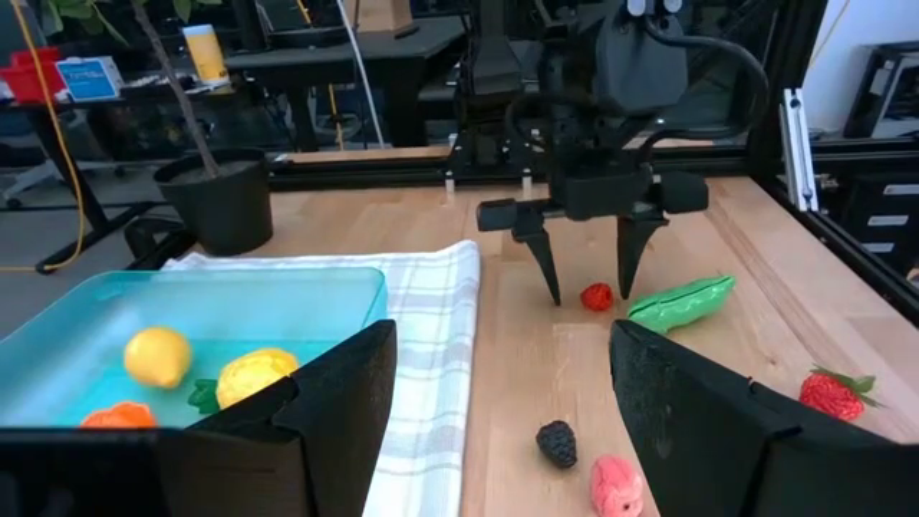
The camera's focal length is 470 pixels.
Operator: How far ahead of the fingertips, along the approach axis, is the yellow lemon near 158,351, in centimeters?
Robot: 19.8 centimeters.
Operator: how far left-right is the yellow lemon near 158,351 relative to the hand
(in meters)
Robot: 0.235 meters to the left.
